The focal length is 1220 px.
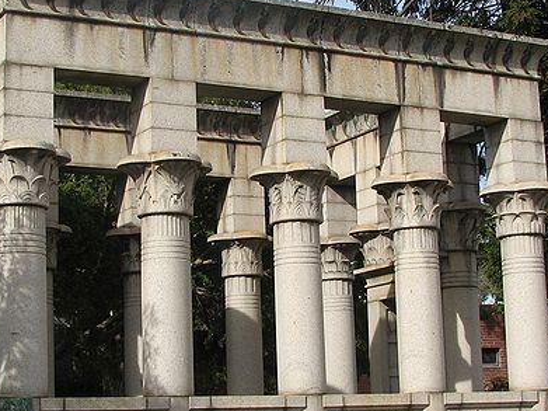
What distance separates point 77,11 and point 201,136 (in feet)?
23.1

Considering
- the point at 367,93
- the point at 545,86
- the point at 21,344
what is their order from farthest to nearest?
the point at 545,86 > the point at 367,93 > the point at 21,344

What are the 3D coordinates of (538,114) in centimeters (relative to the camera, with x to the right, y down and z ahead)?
(433, -149, 2038)

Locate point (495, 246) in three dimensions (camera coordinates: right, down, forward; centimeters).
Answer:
(589, 109, 3297)

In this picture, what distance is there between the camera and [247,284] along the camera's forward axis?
22.9 metres

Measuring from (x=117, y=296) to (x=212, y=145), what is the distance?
7788mm

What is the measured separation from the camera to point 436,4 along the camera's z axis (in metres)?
30.7

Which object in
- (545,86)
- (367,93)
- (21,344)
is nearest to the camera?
(21,344)

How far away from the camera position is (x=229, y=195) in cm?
2330

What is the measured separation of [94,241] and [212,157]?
22.5 feet

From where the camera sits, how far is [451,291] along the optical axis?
21.6 meters

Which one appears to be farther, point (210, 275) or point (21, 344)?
point (210, 275)

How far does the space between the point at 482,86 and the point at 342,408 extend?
233 inches

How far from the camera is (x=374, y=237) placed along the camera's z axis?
74.2 feet

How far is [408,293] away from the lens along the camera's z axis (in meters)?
18.5

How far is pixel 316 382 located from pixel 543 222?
17.0 ft

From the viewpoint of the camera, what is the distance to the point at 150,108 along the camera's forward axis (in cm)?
1666

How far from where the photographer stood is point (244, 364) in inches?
877

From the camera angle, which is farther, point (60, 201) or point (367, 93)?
point (60, 201)

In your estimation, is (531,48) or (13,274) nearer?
(13,274)

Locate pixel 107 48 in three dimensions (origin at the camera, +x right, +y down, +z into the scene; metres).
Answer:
(-2.24, -2.11, 16.43)

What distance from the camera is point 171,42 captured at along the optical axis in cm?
1693

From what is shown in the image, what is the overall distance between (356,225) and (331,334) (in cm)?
262
